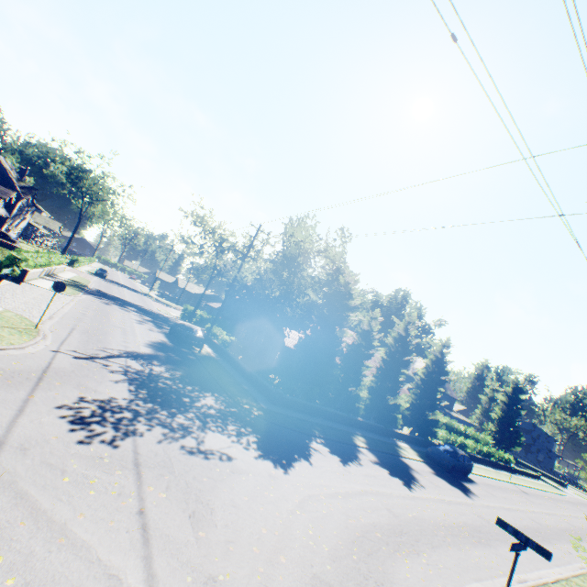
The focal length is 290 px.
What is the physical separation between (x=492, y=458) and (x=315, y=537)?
42721 mm

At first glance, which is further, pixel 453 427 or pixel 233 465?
pixel 453 427

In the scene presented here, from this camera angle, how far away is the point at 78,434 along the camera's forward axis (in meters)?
7.30

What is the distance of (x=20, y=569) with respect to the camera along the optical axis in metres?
3.97

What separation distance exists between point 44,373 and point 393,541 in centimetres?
1213

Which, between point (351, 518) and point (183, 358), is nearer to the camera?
point (351, 518)

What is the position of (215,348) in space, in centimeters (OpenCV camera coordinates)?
(-771, 552, 2919)

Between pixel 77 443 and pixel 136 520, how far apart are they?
105 inches

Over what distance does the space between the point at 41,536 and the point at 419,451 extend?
26170 millimetres

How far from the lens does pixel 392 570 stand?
7461 millimetres

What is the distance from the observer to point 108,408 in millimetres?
9156

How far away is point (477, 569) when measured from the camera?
9562mm

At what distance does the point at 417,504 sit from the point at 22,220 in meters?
66.6

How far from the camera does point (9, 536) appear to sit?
14.2 feet

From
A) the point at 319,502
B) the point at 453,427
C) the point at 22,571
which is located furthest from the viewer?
the point at 453,427

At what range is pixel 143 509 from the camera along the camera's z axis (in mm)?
5891

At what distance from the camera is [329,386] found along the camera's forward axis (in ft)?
67.0

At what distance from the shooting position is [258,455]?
10.6m

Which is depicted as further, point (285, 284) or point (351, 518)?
point (285, 284)

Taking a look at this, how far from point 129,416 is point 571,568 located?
20.5m

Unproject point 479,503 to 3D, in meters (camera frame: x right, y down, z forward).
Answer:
(10.87, 12.32, 17.17)

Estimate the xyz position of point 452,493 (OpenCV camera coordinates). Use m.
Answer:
(9.10, 11.46, 16.78)

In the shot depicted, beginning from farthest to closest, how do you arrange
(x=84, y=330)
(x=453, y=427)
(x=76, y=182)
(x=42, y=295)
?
(x=76, y=182), (x=453, y=427), (x=42, y=295), (x=84, y=330)
